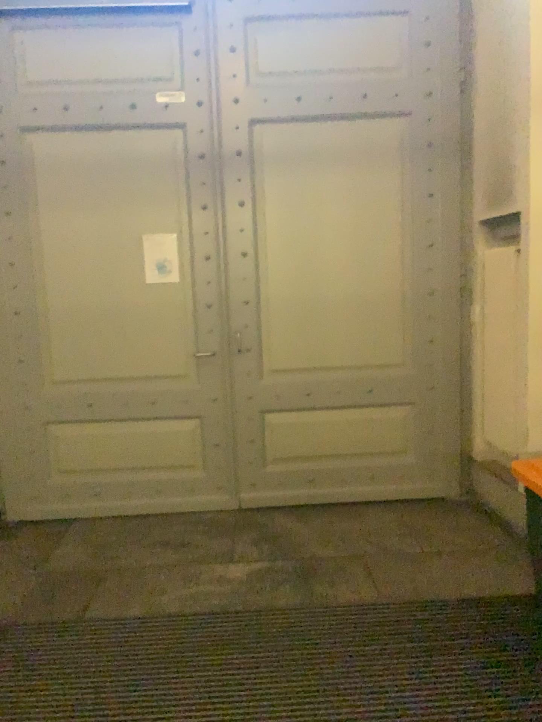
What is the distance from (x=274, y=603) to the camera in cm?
280

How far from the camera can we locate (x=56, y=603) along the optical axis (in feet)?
9.44

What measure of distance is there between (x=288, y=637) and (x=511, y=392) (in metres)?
1.90

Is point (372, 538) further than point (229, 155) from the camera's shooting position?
No

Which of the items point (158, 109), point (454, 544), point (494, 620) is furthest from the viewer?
point (158, 109)

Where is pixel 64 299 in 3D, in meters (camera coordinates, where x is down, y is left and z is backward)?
(-0.34, 1.30, -3.84)

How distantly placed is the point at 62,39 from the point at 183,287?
1.65 m

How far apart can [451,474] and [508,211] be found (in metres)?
1.71

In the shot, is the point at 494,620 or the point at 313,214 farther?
the point at 313,214

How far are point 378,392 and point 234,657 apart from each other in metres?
2.00

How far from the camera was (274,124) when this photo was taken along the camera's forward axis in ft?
12.3

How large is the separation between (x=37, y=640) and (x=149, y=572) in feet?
2.18

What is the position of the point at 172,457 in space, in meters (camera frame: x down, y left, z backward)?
(0.68, 0.64, -3.98)

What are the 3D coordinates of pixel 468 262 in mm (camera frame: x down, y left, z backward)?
(-575, -1258, -3832)

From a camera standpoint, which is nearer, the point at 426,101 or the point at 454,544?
the point at 454,544

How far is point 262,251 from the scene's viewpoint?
383 cm

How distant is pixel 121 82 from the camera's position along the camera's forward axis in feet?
12.1

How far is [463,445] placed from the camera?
398 cm

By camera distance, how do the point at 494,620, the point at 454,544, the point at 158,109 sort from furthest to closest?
the point at 158,109 → the point at 454,544 → the point at 494,620

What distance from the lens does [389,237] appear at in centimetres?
384

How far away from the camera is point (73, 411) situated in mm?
3928

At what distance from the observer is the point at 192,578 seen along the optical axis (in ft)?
10.0

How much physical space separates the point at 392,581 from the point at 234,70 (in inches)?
120
